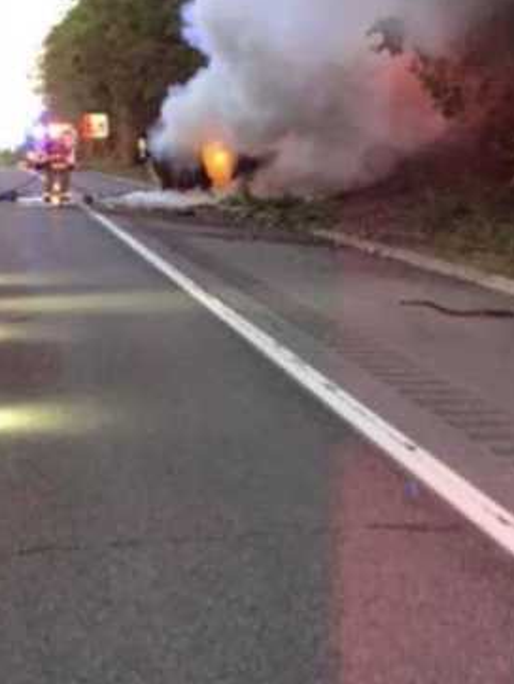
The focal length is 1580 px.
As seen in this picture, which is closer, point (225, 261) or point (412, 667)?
point (412, 667)

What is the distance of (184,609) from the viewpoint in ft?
16.7

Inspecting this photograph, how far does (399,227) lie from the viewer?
24.8 m

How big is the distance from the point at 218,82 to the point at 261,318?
72.0 ft

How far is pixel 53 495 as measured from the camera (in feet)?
21.9

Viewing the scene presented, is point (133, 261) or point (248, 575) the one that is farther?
point (133, 261)

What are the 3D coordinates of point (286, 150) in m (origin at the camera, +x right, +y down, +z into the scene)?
(0.62, -4.05, 33.15)

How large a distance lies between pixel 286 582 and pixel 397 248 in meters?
16.4

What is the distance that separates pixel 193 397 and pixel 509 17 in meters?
16.6

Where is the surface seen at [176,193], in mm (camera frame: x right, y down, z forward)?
(-1972, -3637, 38566)

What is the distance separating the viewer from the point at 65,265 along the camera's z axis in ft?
60.2

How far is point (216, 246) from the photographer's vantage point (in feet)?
72.1

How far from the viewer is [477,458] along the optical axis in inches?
298

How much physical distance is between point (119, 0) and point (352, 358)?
44784 millimetres

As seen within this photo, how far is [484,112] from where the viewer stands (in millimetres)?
26523

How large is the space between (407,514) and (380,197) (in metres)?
24.8

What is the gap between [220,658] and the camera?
15.2 ft

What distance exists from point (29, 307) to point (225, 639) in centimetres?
937

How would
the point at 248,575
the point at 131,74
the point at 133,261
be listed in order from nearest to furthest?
the point at 248,575, the point at 133,261, the point at 131,74

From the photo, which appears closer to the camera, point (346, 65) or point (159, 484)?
point (159, 484)

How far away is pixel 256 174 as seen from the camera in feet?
113

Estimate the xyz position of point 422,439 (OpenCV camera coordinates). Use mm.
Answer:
(829, 484, 7994)

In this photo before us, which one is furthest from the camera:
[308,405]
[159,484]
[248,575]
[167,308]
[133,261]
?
[133,261]
